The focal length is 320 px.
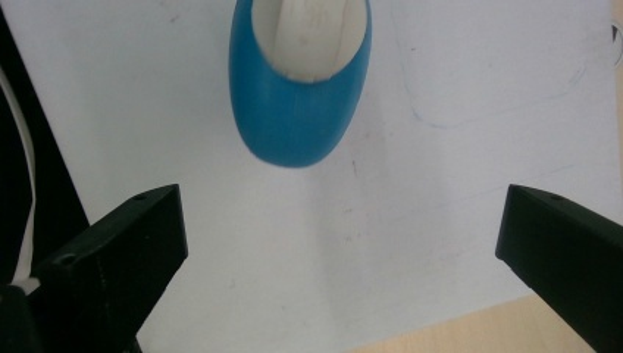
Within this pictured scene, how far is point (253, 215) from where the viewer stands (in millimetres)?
289

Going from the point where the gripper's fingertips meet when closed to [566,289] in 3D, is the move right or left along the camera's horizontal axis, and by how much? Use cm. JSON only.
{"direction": "right", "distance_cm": 5.1}

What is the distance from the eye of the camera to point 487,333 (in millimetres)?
335

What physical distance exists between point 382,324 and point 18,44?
0.399 metres

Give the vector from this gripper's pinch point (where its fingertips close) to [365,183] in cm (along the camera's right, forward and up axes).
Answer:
(4.1, 18.2, 0.0)

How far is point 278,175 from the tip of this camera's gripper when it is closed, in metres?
0.178

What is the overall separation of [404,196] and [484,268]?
0.117 meters

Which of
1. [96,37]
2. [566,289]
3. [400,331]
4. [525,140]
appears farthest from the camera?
[400,331]

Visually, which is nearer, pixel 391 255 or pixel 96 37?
pixel 96 37

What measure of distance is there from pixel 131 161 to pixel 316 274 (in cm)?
19.4

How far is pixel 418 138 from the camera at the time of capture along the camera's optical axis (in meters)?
0.293

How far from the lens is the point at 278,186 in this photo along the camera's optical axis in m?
0.287

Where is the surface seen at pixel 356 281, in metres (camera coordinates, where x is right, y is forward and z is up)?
(0.044, 0.310, -0.103)

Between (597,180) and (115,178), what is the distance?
45.7 centimetres

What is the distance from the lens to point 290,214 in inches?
11.52

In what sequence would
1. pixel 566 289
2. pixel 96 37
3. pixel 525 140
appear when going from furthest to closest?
pixel 525 140 → pixel 96 37 → pixel 566 289

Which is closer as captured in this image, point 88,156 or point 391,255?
point 88,156

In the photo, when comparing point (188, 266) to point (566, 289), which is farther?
point (188, 266)

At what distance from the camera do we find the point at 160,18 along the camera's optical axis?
255 mm

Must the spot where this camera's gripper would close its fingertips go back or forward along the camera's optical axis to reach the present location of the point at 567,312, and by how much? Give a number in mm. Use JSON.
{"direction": "back", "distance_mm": 38}

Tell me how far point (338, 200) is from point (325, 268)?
6.7cm

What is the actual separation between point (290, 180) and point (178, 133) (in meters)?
0.104

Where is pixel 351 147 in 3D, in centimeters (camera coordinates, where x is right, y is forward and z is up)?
(3.7, 28.8, 2.5)

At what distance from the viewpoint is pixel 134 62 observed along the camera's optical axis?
0.849 ft

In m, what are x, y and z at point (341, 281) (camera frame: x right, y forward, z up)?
(0.030, 0.309, -0.102)

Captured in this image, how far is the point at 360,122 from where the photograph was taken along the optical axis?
0.285 meters

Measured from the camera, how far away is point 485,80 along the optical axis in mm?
290
